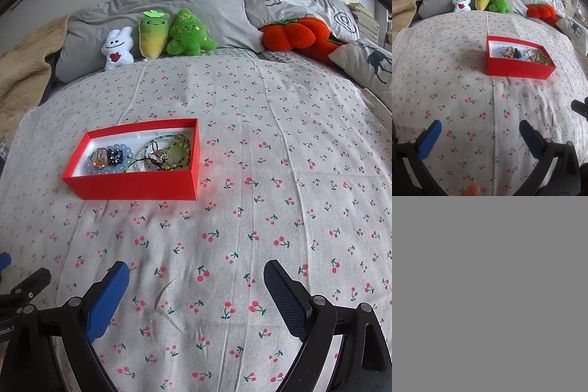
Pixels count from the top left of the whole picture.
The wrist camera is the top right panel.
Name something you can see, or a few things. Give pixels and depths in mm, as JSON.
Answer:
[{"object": "red box", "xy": [518, 67], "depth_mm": 192}]

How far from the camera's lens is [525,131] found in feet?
0.314

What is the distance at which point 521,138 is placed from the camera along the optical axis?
0.155 meters

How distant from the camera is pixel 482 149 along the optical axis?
0.139 meters

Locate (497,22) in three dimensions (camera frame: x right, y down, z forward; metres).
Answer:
(0.048, -0.343, 0.321)

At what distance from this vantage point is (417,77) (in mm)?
183

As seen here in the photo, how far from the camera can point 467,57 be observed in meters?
0.223

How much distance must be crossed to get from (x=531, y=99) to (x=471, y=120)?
0.138 m

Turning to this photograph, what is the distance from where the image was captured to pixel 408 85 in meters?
0.173

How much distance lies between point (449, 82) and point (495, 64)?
10.5 centimetres

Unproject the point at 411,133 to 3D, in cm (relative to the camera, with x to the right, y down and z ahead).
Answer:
(-15.9, 7.7, 13.0)

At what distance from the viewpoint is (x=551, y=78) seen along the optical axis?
0.239 m

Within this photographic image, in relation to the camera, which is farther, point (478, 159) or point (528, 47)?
point (528, 47)

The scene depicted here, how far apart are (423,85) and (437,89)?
0.047m

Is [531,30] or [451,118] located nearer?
[451,118]

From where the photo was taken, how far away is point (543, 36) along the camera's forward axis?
35.0cm

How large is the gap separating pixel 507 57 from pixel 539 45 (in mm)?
134

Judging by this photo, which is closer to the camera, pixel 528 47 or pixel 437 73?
pixel 437 73
